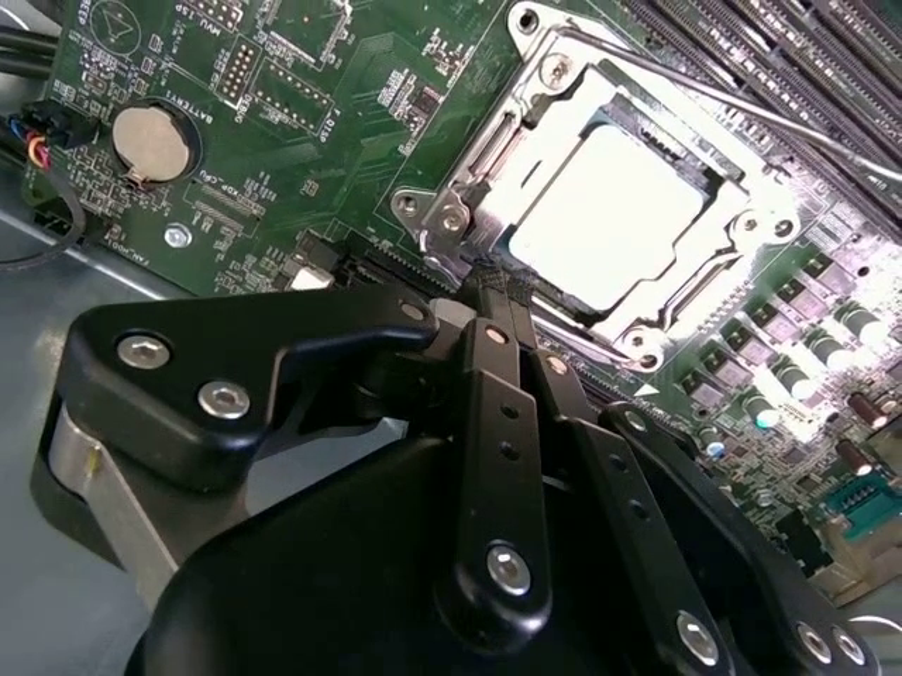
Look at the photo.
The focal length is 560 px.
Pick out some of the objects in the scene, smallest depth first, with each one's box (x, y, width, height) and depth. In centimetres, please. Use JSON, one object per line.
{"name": "black memory slot", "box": [729, 0, 173, 158], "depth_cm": 13.5}
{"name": "black cable connector", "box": [13, 100, 86, 49], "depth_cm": 13.9}
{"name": "black memory slot", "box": [654, 0, 248, 218], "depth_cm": 14.1}
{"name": "green motherboard", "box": [49, 0, 853, 532], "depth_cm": 14.8}
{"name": "black memory slot", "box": [626, 0, 273, 238], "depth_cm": 15.1}
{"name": "silver cylindrical capacitor", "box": [841, 307, 48, 38], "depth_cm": 16.8}
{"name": "silver cylindrical capacitor", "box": [810, 337, 43, 33], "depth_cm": 17.4}
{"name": "silver cylindrical capacitor", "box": [775, 365, 42, 36], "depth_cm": 17.8}
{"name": "silver cylindrical capacitor", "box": [847, 393, 41, 37], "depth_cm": 18.4}
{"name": "silver cylindrical capacitor", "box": [744, 392, 37, 38], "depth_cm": 18.5}
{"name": "silver cylindrical capacitor", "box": [699, 427, 27, 31], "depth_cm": 19.4}
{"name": "silver cylindrical capacitor", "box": [836, 439, 38, 37], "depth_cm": 19.5}
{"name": "silver cylindrical capacitor", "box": [755, 489, 20, 19], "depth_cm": 21.4}

